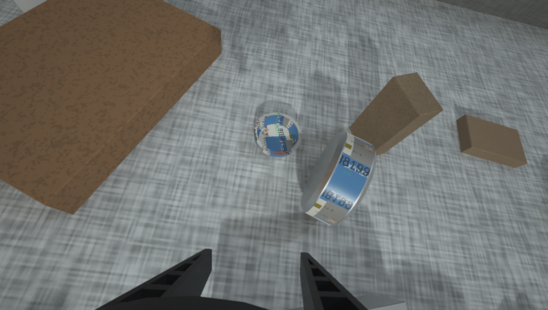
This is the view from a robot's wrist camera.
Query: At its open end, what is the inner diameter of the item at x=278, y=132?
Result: 4.8 cm
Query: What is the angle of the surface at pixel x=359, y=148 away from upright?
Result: 73 degrees
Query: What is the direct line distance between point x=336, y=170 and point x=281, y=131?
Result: 11.5 cm
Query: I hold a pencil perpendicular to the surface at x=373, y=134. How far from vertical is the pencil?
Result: 90 degrees
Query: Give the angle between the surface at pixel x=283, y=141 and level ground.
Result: 0 degrees
